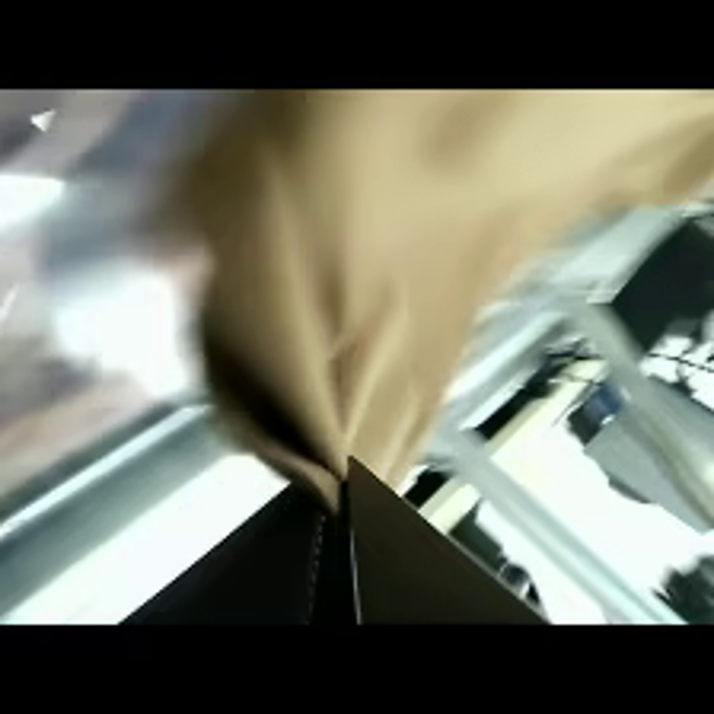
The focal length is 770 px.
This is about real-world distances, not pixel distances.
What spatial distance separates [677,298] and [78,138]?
60.8cm

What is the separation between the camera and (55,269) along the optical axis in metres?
0.199

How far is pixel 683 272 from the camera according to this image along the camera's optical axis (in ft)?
2.181

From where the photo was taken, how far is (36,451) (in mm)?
254

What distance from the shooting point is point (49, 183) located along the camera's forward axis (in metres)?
0.177

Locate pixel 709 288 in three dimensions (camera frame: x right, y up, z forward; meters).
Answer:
(0.325, 0.070, 0.660)

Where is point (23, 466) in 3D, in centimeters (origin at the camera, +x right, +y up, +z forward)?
(-10.3, -3.3, 25.4)

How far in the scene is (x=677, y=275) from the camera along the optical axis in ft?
2.183

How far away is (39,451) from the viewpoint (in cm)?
25.5

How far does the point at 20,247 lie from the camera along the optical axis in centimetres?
18.4

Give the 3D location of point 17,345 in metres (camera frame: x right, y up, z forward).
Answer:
(-0.087, 0.006, 0.210)

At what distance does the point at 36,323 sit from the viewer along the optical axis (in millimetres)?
209

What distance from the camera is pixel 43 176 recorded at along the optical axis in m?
0.174
